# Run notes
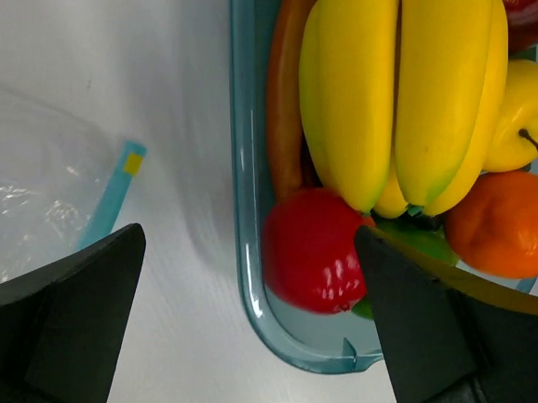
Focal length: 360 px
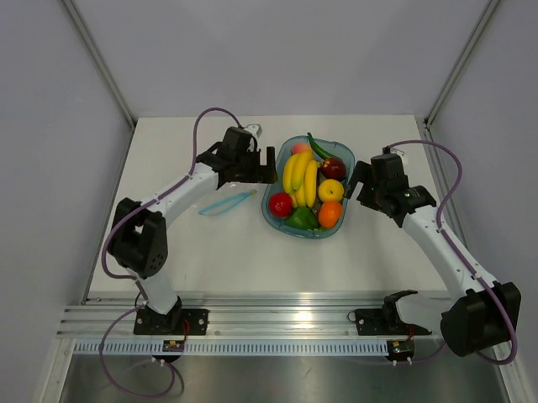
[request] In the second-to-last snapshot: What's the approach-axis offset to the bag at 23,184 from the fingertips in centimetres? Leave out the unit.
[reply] 7.1
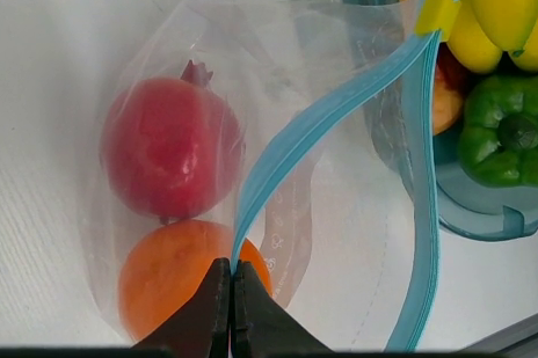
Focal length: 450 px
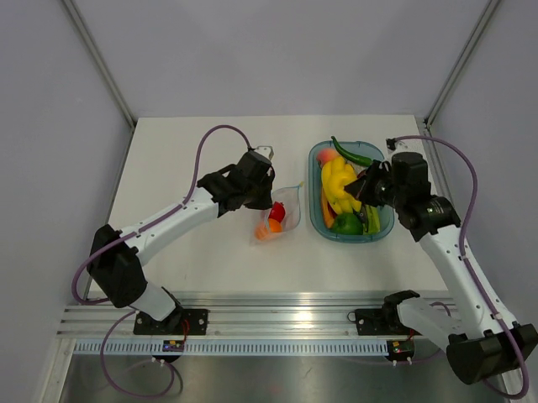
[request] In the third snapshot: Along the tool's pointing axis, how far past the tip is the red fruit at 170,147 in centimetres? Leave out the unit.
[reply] 8.1
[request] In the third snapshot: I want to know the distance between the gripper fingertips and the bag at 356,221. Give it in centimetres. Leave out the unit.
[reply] 20.4
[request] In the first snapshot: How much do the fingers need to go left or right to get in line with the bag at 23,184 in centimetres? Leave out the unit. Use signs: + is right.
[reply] -15.2
